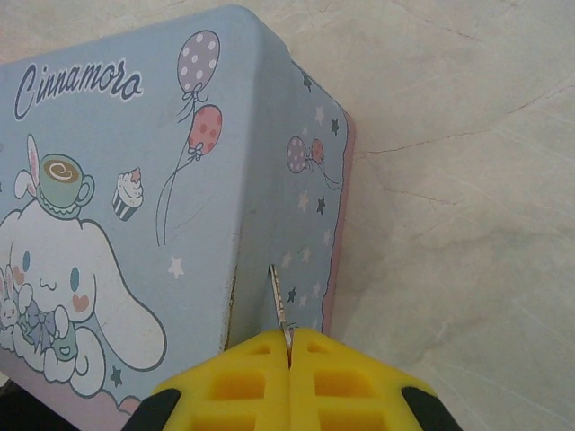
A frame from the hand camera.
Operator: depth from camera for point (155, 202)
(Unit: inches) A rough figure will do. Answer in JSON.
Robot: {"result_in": 4}
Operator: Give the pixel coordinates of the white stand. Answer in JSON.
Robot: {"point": null}
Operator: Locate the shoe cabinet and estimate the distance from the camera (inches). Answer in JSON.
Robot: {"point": null, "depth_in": null}
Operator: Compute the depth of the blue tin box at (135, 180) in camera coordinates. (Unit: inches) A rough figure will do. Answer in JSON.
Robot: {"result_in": 4}
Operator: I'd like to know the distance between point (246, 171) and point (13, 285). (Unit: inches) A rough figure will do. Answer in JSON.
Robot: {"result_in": 5}
